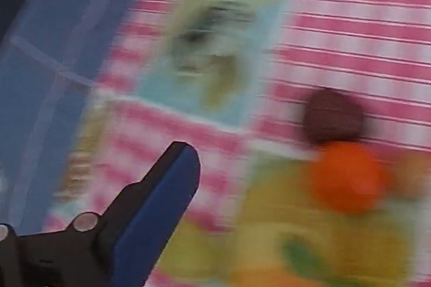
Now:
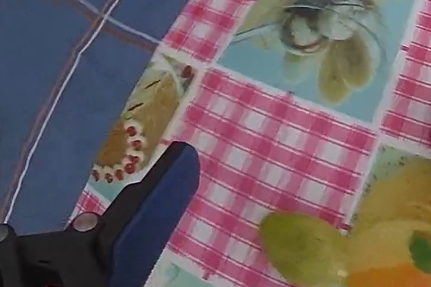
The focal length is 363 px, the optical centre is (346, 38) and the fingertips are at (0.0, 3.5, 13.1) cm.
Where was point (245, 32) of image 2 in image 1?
[149, 64]
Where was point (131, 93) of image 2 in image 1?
[75, 129]
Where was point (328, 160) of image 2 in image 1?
[207, 167]
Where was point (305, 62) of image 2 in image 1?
[192, 81]
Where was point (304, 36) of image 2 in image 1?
[191, 58]
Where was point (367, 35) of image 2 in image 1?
[246, 46]
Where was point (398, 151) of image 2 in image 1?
[265, 153]
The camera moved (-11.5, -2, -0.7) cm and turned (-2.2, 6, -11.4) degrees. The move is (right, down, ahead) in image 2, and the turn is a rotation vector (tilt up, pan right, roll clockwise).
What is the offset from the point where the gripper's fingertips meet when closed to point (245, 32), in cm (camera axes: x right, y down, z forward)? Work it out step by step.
In image 1: (149, 64)
Lens distortion: too large to triangulate
Depth ≈ 25.5 cm
Right of the camera ≈ -7.3 cm
Down from the camera ≈ -0.4 cm
From the fingertips = (right, down, depth) - fingertips = (-7.3, -0.4, 25.5) - (0.0, 3.5, 13.1) = (-7.3, -3.9, 12.4) cm
Would the fingertips close on that exact spot? no
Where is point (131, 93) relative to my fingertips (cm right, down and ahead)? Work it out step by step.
In image 1: (75, 129)
Lens distortion: too large to triangulate
Depth ≈ 22.9 cm
Right of the camera ≈ -15.7 cm
Down from the camera ≈ 4.0 cm
From the fingertips = (right, down, depth) - fingertips = (-15.7, 4.0, 22.9) - (0.0, 3.5, 13.1) = (-15.7, 0.5, 9.8) cm
Would the fingertips close on that exact spot? no
